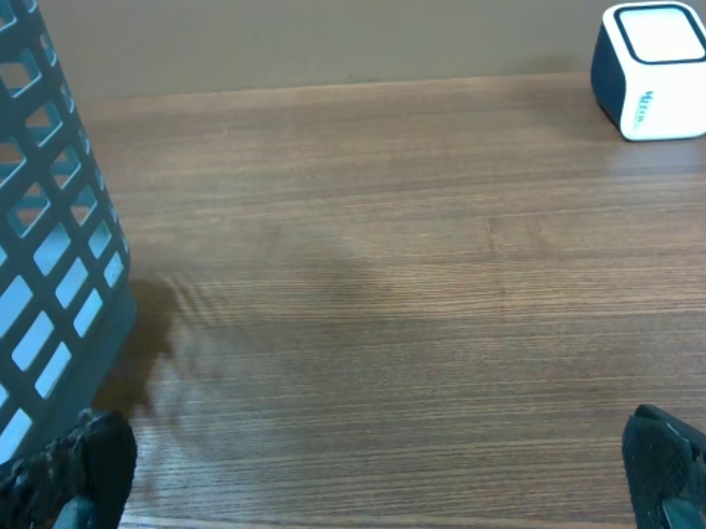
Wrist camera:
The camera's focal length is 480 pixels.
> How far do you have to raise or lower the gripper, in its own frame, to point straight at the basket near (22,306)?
36 millimetres down
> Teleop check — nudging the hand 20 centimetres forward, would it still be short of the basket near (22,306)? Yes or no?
No
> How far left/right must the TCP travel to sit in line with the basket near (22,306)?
158 millimetres to the left
